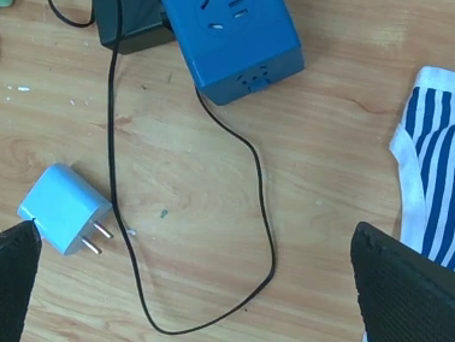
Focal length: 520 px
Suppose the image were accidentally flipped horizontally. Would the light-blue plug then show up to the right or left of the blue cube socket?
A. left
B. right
B
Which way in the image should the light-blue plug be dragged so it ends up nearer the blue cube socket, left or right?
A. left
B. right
B
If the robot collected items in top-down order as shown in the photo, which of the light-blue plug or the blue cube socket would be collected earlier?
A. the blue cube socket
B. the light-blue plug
A
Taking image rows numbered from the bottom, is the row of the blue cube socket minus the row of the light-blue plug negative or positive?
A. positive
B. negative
A
